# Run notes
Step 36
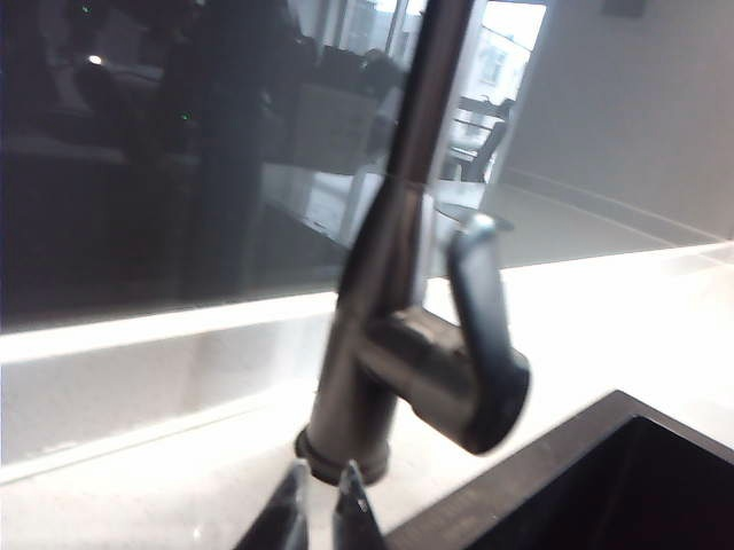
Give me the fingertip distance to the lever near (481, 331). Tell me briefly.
Distance from the fingertips to the lever near (481, 331): 3.4in.

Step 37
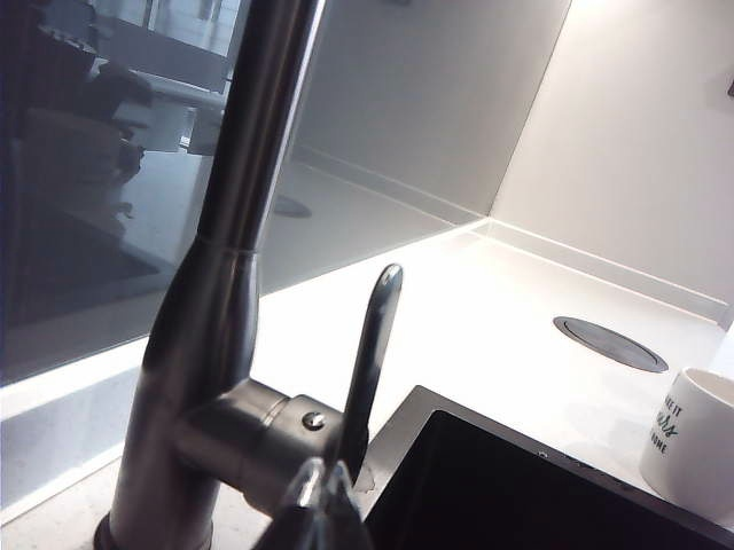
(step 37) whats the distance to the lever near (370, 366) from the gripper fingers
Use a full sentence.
The Euclidean distance from the gripper fingertips to the lever near (370, 366) is 2.4in.

